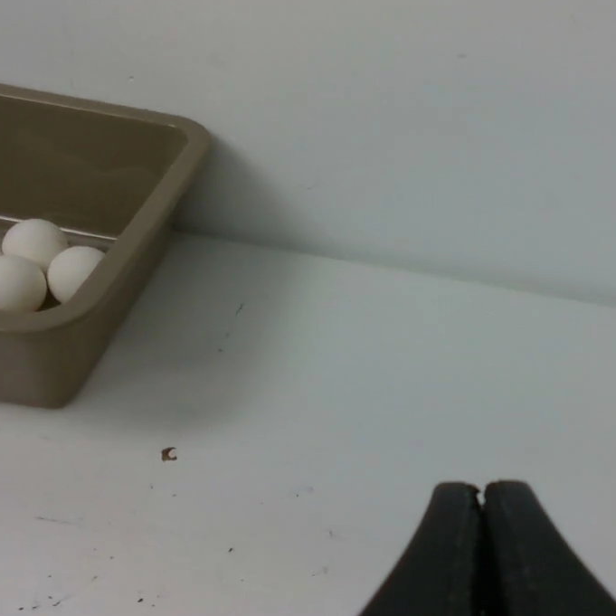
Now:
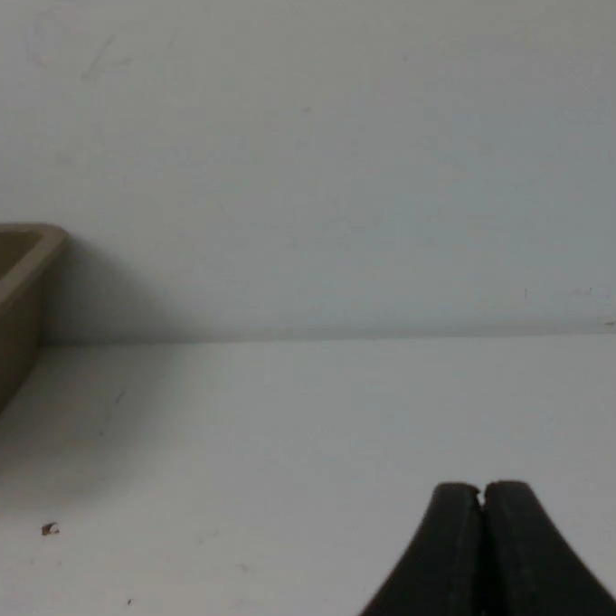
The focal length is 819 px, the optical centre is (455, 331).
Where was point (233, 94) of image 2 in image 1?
[392, 31]
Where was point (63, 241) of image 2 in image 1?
[207, 148]
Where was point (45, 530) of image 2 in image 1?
[164, 454]
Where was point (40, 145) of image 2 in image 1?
[195, 46]
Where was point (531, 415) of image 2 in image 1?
[614, 414]
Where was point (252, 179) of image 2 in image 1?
[394, 116]
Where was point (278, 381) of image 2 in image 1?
[383, 319]
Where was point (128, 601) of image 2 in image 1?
[231, 545]
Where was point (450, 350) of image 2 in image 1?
[550, 315]
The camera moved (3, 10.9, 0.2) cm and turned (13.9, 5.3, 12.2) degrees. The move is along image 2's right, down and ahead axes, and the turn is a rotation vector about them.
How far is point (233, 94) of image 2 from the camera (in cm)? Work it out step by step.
In image 1: (392, 31)
Lens distortion: small
Corrected for the turn = (392, 31) rotated by (-13.9, -5.3, -12.2) degrees = (281, 265)
Shift in y = 265 - 94 = 171 px
Pixels from centre = 265 - 331 = -66 px
Depth = (focal length * move down - pixels from centre * move ahead) / shift = (819 * 10.9 - (-66) * 0.2) / 171 = (8927.1 - (-13.2)) / 171 = 8940.3 / 171 = 52.3 cm
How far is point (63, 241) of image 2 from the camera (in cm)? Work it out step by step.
In image 1: (207, 148)
Lens distortion: small
Corrected for the turn = (207, 148) rotated by (-13.9, -5.3, -12.2) degrees = (114, 411)
Shift in y = 411 - 241 = 170 px
Pixels from centre = 411 - 331 = 80 px
Depth = (focal length * move down - pixels from centre * move ahead) / shift = (819 * 10.9 - 80 * 0.2) / 170 = (8927.1 - 16) / 170 = 8911.1 / 170 = 52.4 cm
